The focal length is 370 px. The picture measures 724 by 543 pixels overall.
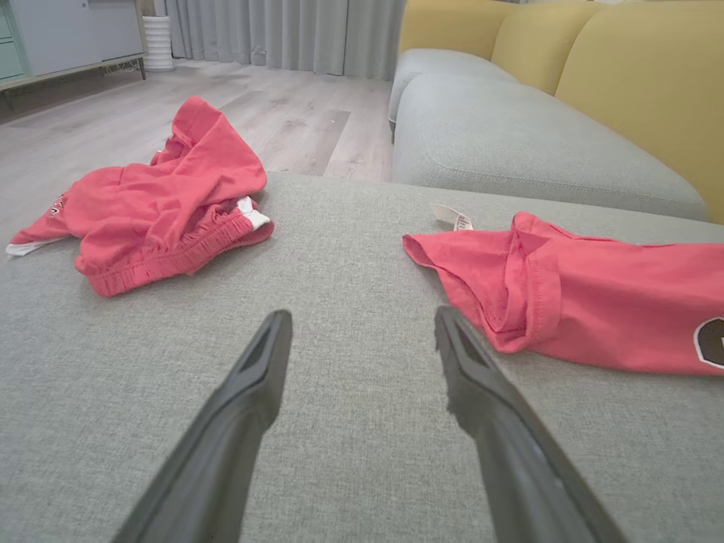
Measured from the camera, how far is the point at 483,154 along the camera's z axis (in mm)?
685

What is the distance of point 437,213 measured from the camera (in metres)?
0.365

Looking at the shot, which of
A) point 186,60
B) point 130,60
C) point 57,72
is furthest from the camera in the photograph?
point 186,60

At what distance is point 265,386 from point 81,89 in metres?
3.034

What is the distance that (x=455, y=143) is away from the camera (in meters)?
0.722

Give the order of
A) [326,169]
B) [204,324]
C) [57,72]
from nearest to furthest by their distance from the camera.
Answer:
1. [204,324]
2. [326,169]
3. [57,72]

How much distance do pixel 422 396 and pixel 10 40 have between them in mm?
2423

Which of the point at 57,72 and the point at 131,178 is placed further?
the point at 57,72

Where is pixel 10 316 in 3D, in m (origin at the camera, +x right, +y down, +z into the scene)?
(-0.236, 0.030, 0.237)

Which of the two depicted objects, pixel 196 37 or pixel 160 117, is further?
pixel 196 37

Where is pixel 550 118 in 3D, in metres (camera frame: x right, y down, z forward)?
(0.466, -0.379, 0.922)

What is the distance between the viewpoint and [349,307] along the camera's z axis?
255mm

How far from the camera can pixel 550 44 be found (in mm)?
1583

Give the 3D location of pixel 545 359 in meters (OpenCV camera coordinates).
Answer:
(0.116, 0.056, 0.230)

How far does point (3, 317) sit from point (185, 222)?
0.451ft

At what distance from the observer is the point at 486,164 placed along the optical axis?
0.670m

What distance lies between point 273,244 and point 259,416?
247 mm

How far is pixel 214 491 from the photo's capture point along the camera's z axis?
0.059 meters

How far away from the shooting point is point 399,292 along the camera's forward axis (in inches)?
10.68

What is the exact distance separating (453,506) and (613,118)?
4.205 ft

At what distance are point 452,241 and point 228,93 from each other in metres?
2.684

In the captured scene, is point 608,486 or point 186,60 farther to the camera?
point 186,60

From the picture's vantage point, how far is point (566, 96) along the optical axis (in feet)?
4.639
